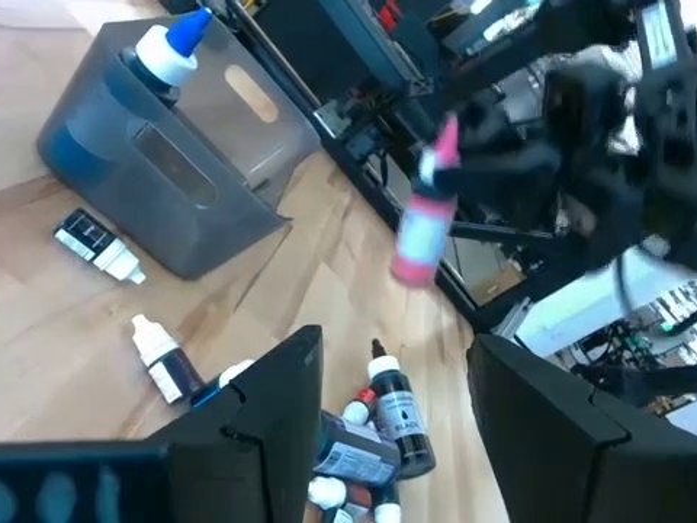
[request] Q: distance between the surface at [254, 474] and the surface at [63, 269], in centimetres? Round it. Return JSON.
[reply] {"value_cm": 17}
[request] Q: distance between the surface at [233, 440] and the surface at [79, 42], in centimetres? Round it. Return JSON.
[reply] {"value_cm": 33}
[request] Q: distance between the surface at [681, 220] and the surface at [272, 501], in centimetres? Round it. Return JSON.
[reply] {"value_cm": 28}
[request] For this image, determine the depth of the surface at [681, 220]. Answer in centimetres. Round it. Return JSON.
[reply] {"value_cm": 25}
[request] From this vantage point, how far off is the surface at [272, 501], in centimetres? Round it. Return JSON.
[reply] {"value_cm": 6}
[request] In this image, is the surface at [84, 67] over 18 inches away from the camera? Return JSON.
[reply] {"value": false}
